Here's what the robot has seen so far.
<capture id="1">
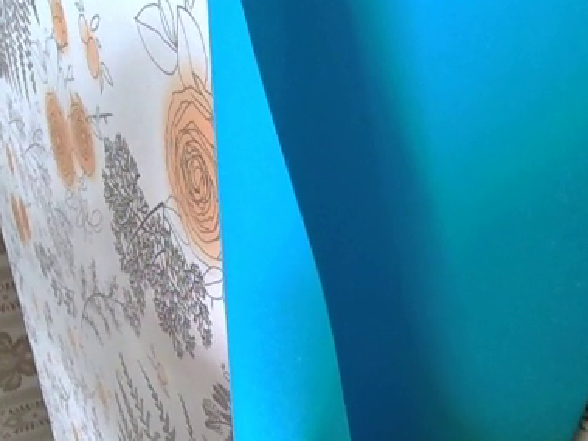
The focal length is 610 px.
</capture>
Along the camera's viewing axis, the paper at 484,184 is 62 millimeters out.
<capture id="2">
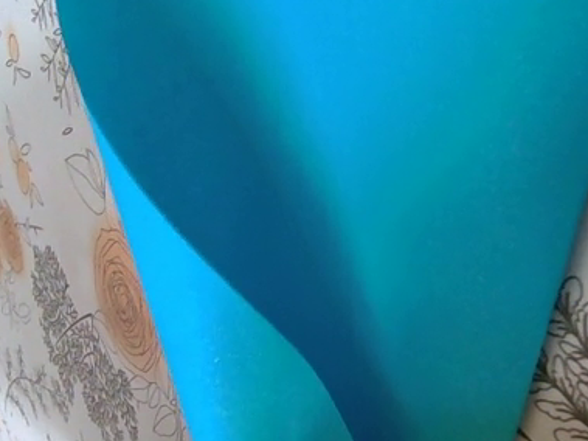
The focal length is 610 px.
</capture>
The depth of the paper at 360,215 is 75 millimeters.
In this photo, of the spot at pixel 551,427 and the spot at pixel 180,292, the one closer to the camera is the spot at pixel 551,427.
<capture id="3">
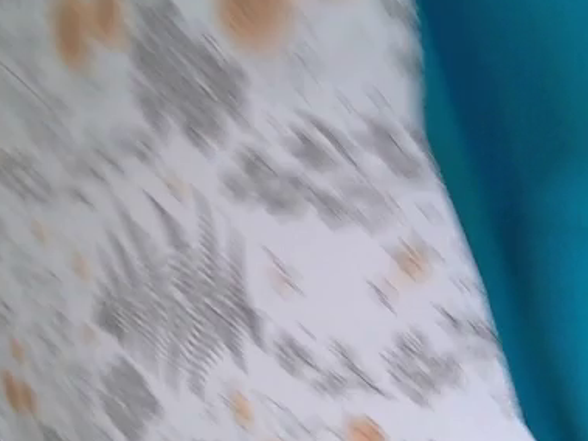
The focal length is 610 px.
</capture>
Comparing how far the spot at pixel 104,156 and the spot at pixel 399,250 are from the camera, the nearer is the spot at pixel 399,250.
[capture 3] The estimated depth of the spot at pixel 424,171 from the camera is 173 millimeters.
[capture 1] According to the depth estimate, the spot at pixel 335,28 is 77 millimeters from the camera.
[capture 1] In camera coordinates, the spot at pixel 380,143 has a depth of 74 millimeters.
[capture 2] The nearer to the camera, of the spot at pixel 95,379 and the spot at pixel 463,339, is the spot at pixel 463,339.
